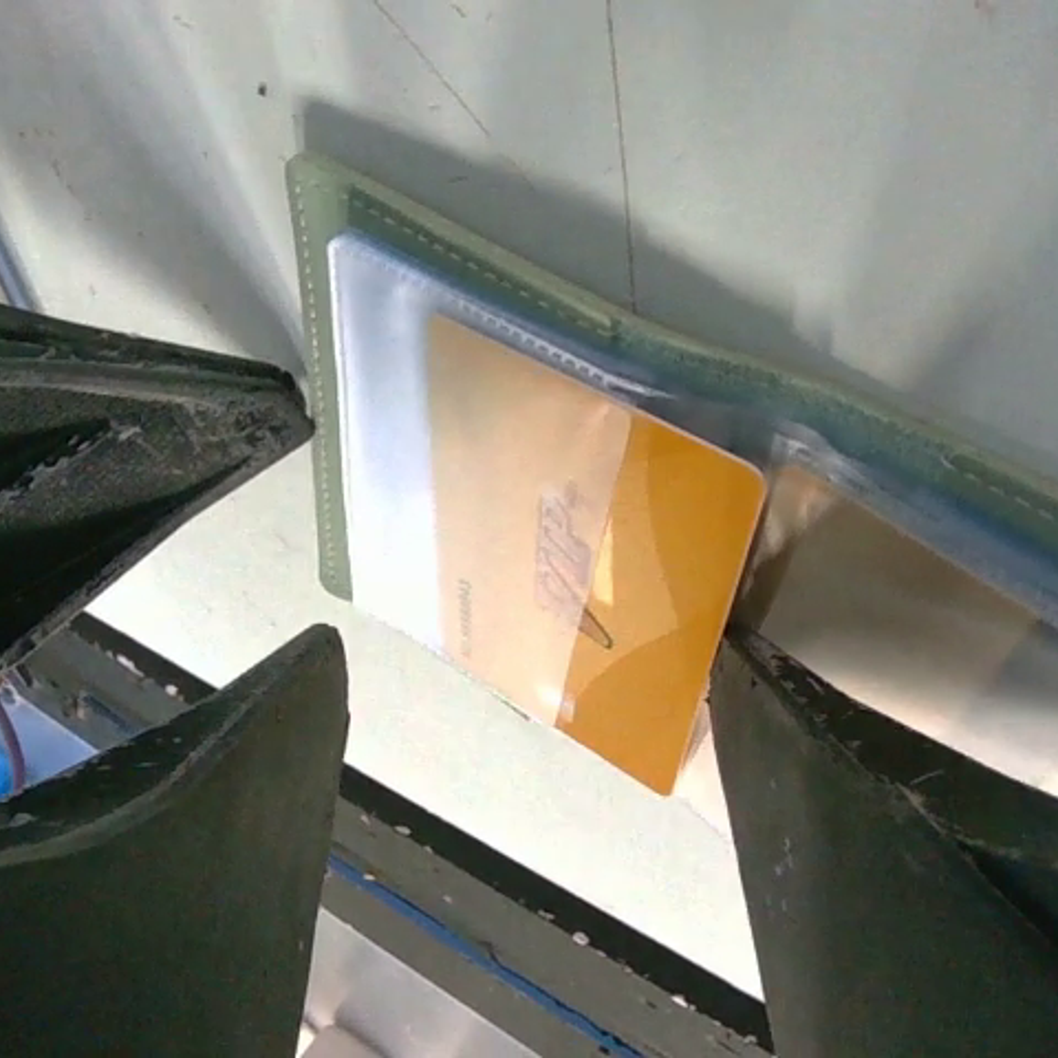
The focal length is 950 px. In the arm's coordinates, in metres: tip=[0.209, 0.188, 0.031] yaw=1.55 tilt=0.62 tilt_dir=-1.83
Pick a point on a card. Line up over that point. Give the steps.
Card: at (598, 508)
Spot straight below the gripper: (578, 587)
Gap right in the picture ~ 0.003 m
Gap up in the picture ~ 0.018 m
Picture right, in the arm's axes = (cos(yaw), sin(yaw)) = (cos(1.55), sin(1.55)) = (0.021, 1.000)
Picture up, in the arm's axes = (-sin(yaw), cos(yaw)) = (-1.000, 0.021)
Move = gap right * picture right + gap up * picture up = 0.003 * (0.021, 1.000) + 0.018 * (-1.000, 0.021) = (-0.018, 0.003) m
Target = tip + move = (0.209, 0.188) + (-0.018, 0.003) = (0.191, 0.191) m
Distance to move = sqrt((-0.018)**2 + 0.003**2) = 0.018 m
Lined up to begin with (within 0.02 m)? 0.018 < 0.02, so yes
